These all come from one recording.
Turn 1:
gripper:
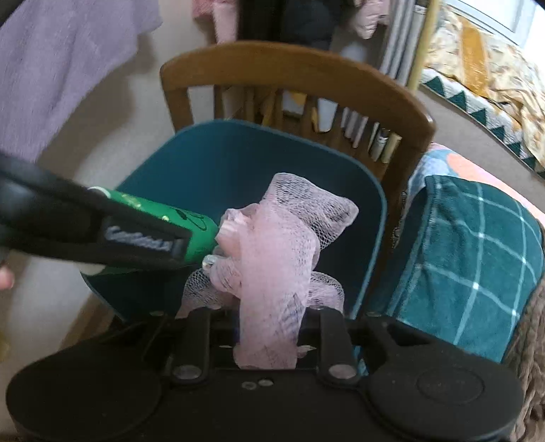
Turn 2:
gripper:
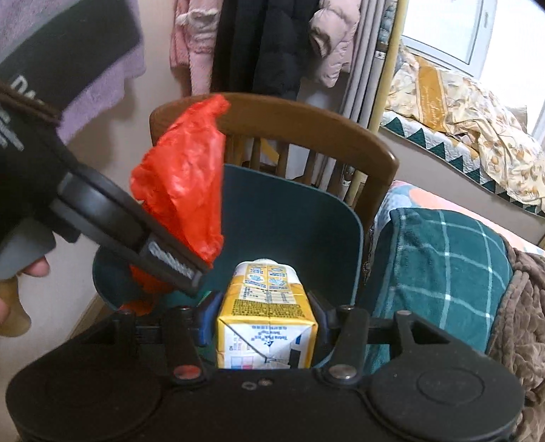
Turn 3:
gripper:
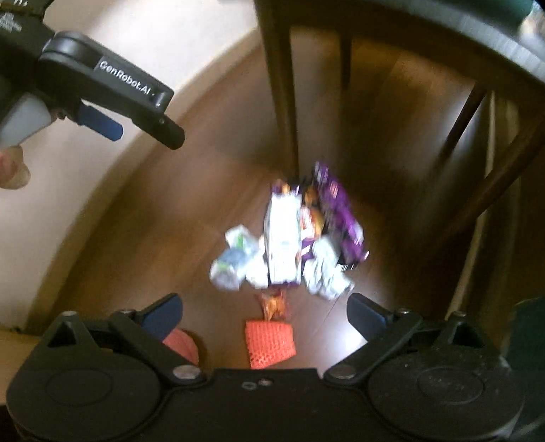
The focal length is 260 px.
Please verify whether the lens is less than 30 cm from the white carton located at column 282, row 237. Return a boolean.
False
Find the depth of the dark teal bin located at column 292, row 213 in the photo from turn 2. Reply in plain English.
Along the camera's viewing axis, the dark teal bin located at column 292, row 213 in the photo from turn 2 is 34.4 cm out.
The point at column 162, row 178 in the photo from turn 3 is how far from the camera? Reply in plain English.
The scene depth at the point at column 162, row 178 in the photo from turn 3 is 69.0 cm.
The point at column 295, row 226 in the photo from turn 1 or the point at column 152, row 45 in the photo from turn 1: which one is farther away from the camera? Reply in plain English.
Between the point at column 152, row 45 in the photo from turn 1 and the point at column 295, row 226 in the photo from turn 1, the one that lies farther from the camera is the point at column 152, row 45 in the photo from turn 1.
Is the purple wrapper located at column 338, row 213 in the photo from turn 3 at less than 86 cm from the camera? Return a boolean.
True
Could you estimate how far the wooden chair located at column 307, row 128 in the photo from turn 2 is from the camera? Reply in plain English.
The wooden chair located at column 307, row 128 in the photo from turn 2 has a depth from the camera of 43.8 cm.
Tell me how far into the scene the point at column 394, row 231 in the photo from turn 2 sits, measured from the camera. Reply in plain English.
Seen from the camera, the point at column 394, row 231 in the photo from turn 2 lies at a depth of 55.2 cm.
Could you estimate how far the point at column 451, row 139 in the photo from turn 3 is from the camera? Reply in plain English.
The distance between the camera and the point at column 451, row 139 in the photo from turn 3 comes out to 60.6 cm.
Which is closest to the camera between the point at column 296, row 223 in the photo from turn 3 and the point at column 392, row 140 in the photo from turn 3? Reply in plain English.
Of the two, the point at column 296, row 223 in the photo from turn 3 and the point at column 392, row 140 in the photo from turn 3, the one nearest the camera is the point at column 296, row 223 in the photo from turn 3.
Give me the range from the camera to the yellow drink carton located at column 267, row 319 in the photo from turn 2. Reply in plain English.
Relative to the camera, the yellow drink carton located at column 267, row 319 in the photo from turn 2 sits at a depth of 9.2 cm.
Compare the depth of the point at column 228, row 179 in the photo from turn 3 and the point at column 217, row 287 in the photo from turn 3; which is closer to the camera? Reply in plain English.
Between the point at column 217, row 287 in the photo from turn 3 and the point at column 228, row 179 in the photo from turn 3, the nearer to the camera turns out to be the point at column 217, row 287 in the photo from turn 3.
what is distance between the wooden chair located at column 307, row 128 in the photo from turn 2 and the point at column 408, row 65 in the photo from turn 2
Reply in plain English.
The wooden chair located at column 307, row 128 in the photo from turn 2 and the point at column 408, row 65 in the photo from turn 2 sit about 143.9 cm from each other.
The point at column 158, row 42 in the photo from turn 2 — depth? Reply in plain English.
The estimated depth of the point at column 158, row 42 in the photo from turn 2 from the camera is 75.9 cm.
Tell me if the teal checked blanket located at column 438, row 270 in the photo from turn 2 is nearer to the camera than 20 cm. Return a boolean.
False
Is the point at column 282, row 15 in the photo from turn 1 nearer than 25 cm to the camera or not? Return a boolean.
False
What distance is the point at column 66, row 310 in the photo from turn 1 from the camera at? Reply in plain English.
Looking through the camera, the point at column 66, row 310 in the photo from turn 1 is about 71.9 cm away.
